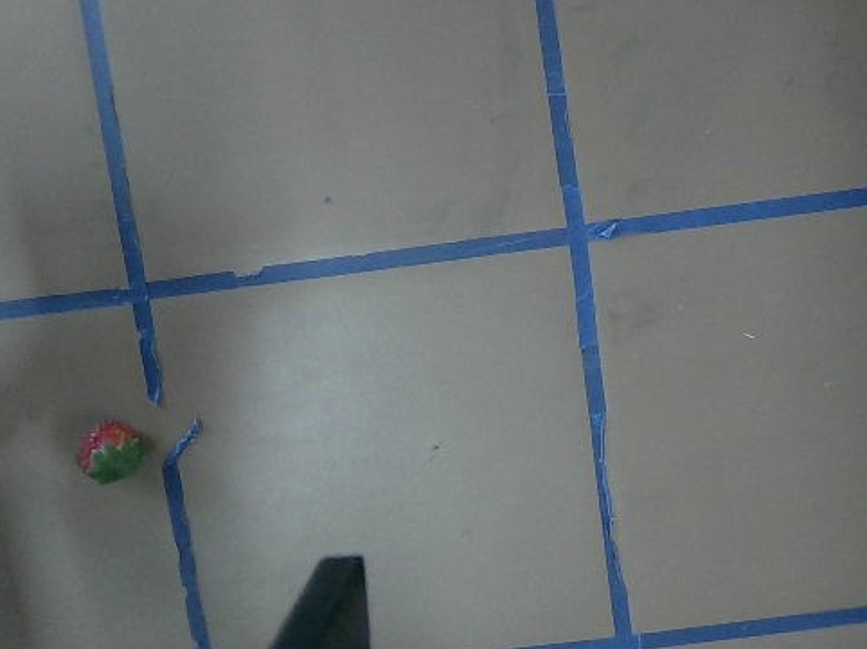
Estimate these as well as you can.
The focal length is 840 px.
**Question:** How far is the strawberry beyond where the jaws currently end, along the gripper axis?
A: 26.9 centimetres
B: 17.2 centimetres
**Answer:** A: 26.9 centimetres

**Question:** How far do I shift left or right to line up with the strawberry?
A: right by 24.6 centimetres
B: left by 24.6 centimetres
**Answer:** B: left by 24.6 centimetres

